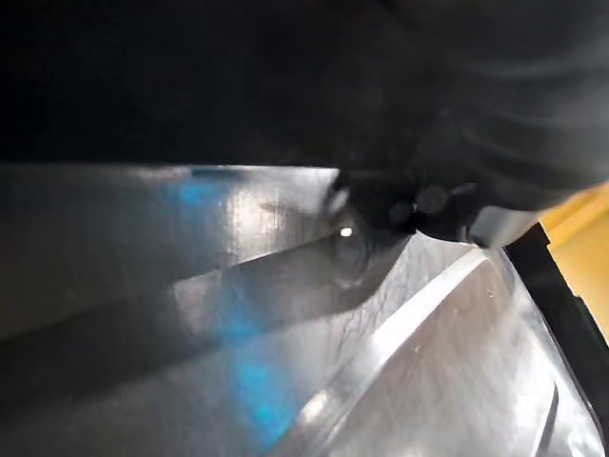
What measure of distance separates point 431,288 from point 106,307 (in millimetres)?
103

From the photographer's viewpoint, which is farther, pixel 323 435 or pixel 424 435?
pixel 424 435

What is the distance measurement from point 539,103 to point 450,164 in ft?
0.07

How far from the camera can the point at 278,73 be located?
5.1 centimetres

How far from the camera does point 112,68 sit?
0.04 m

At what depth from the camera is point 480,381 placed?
0.11 m

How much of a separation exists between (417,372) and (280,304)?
0.174ft

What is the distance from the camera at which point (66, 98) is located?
0.128 ft

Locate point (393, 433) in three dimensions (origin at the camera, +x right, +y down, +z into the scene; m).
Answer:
(0.021, 0.050, 0.074)

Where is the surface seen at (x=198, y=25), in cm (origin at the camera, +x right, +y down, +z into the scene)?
(-1.6, -3.1, 4.2)

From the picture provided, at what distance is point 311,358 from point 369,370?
0.02m

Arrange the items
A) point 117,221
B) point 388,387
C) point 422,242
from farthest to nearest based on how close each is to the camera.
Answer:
1. point 422,242
2. point 388,387
3. point 117,221

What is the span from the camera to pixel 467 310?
12.6 centimetres

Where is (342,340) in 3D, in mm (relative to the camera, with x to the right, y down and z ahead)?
(7, 26, 74)

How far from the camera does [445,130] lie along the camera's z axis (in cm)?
6.1

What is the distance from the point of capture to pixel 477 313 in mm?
129

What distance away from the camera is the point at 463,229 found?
7.8 centimetres

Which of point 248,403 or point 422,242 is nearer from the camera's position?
point 248,403

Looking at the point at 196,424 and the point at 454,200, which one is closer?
the point at 196,424

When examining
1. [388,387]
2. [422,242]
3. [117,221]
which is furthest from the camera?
[422,242]

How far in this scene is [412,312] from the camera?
0.328 ft

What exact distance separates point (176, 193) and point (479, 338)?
12.9 centimetres

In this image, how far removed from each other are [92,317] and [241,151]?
0.04 m
